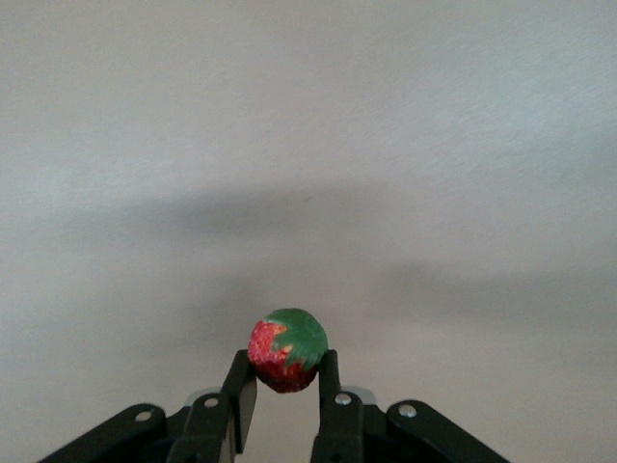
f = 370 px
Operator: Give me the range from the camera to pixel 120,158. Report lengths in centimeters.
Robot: 25.5 centimeters
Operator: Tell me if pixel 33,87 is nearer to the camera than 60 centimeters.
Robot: Yes
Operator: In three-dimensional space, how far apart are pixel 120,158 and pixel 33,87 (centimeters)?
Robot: 7.8 centimeters
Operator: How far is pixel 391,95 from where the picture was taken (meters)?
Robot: 0.223 meters
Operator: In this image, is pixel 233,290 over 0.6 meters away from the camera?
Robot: No
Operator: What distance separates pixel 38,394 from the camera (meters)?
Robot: 0.300 meters
